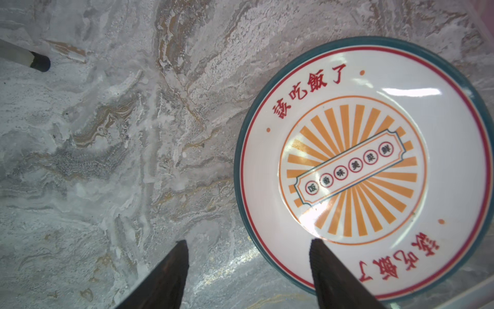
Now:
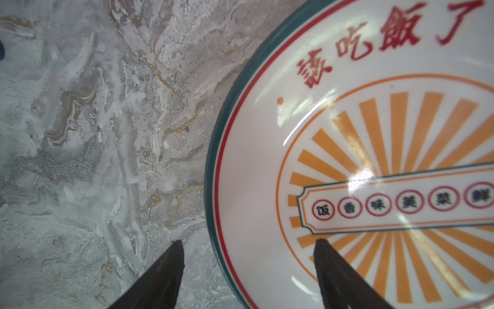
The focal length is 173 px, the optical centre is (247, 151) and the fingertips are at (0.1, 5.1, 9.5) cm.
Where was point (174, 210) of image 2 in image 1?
[181, 206]
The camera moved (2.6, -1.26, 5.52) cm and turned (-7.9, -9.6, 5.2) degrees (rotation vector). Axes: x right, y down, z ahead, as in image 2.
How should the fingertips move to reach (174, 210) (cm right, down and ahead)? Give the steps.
In image 1: (181, 206)
Lens distortion: small
With the camera's turn undone = (181, 206) rotated by (7.9, 9.6, -5.2) degrees = (218, 183)
Disparity in x = 218 - 174 = 44 px
Pixels from centre = 218 - 247 = -29 px
Depth = (focal length * move right - pixels from centre * move ahead) / disparity = (173 * 2.6 - (-29) * 5.52) / 44 = (449.8 - (-160.08)) / 44 = 609.88 / 44 = 13.9 cm
Right of the camera: about -5.9 cm
Down from the camera: about 4.4 cm
Offset = (right, down, depth) - fingertips = (-5.9, 4.4, 13.9) - (0.1, 5.1, 9.5) = (-6.0, -0.7, 4.4) cm
Between the fingers? no
